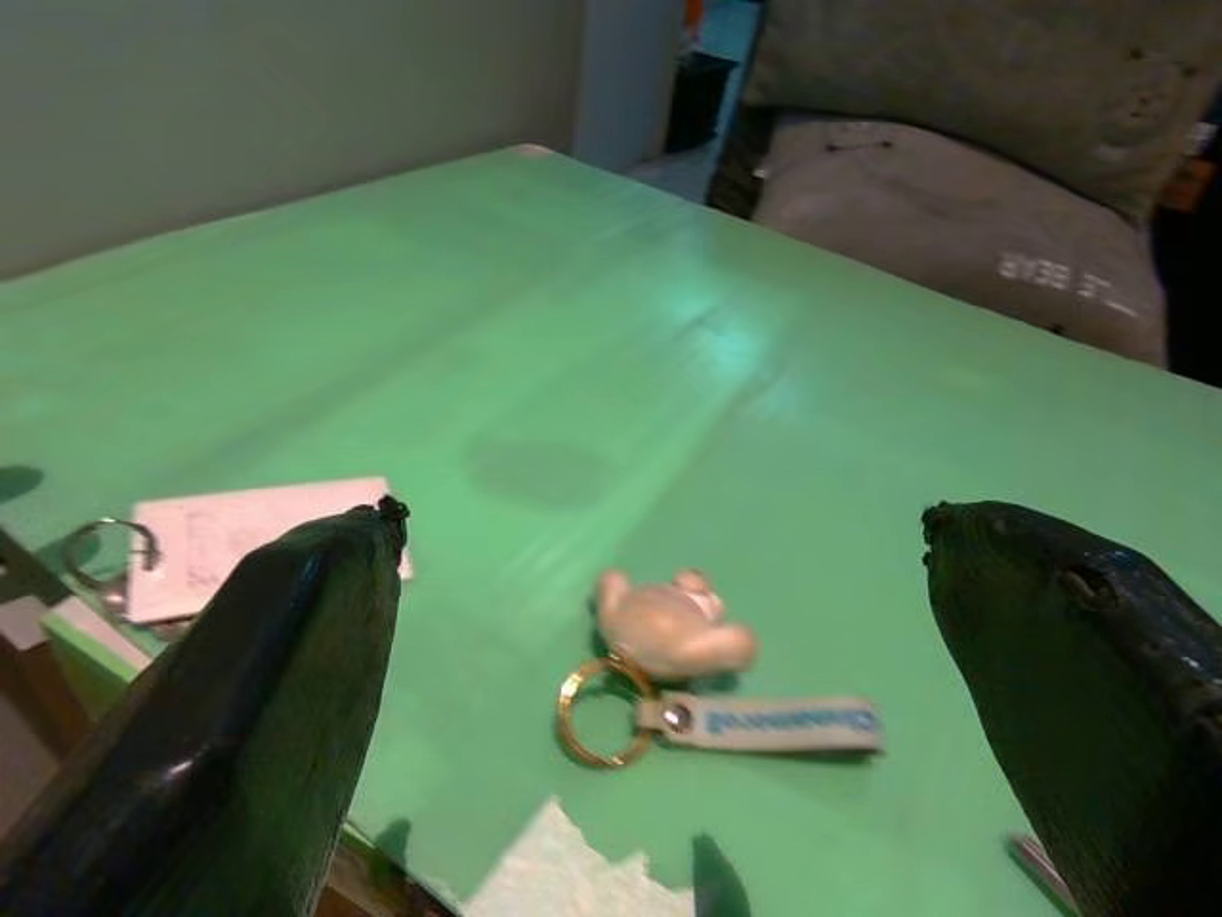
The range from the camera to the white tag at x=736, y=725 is 23 centimetres.
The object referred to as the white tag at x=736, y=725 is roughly 7 centimetres long.
